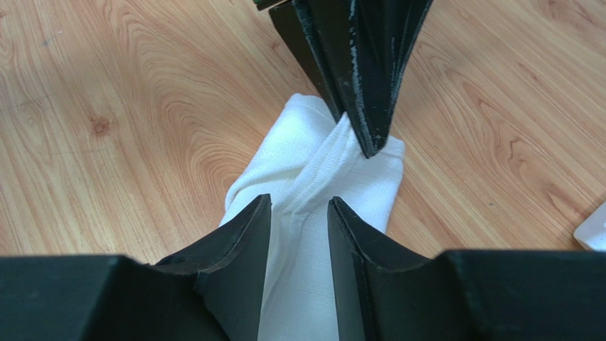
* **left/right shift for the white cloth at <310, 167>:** 6 millimeters to the right.
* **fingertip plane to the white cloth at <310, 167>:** 21 millimeters.
